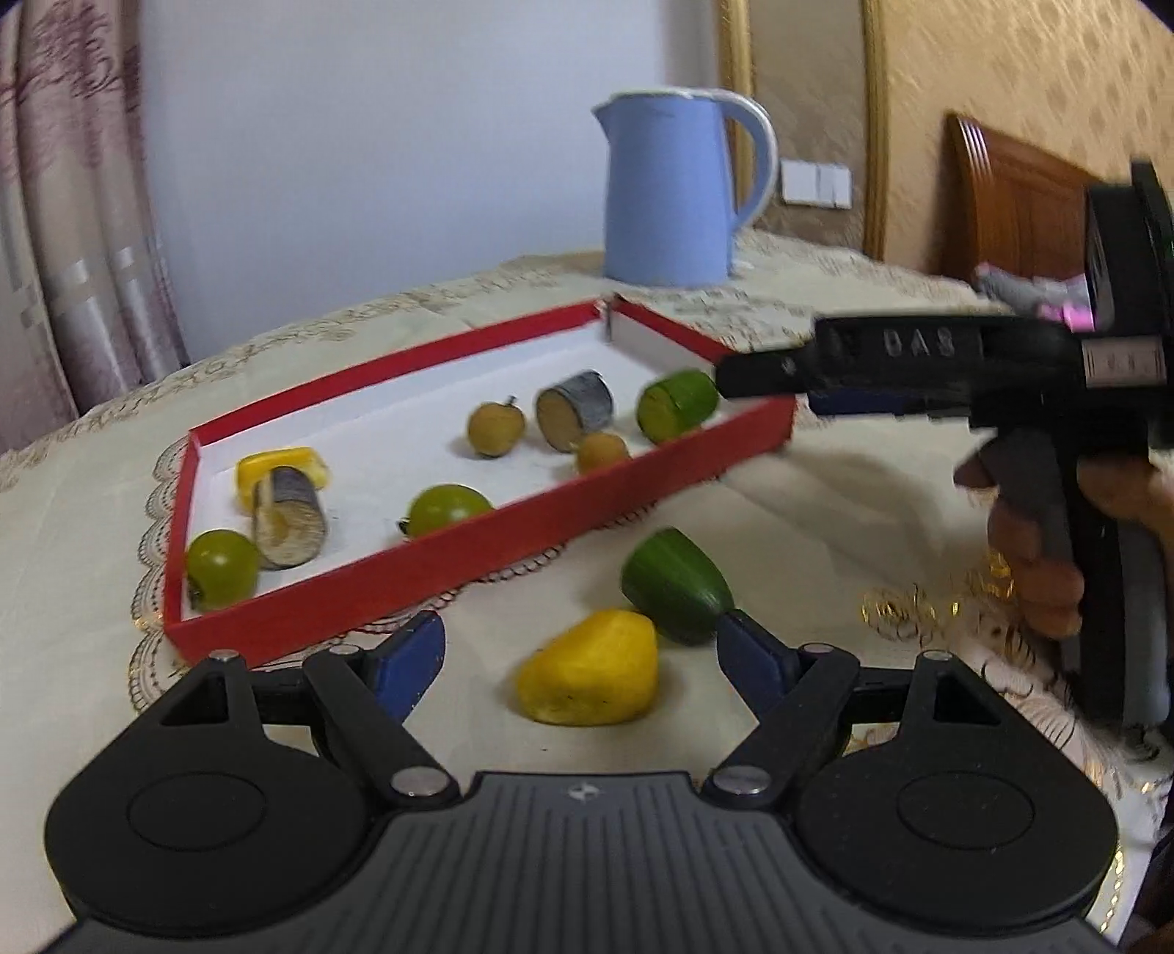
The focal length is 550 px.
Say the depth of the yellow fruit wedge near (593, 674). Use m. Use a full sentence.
From where the picture was taken, the yellow fruit wedge near (593, 674) is about 0.151 metres away.

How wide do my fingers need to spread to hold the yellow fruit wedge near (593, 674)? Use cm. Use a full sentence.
The span of the yellow fruit wedge near (593, 674) from edge to edge is 4.3 centimetres.

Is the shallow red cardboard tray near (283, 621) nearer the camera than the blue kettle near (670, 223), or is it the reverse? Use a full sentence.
Depth-wise, of the shallow red cardboard tray near (283, 621) and the blue kettle near (670, 223), the nearer is the shallow red cardboard tray.

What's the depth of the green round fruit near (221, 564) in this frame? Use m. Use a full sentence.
From the lens, the green round fruit near (221, 564) is about 0.186 metres away.

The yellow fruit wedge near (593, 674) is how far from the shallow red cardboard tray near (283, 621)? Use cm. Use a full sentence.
The distance from the shallow red cardboard tray near (283, 621) to the yellow fruit wedge near (593, 674) is 11.4 centimetres.

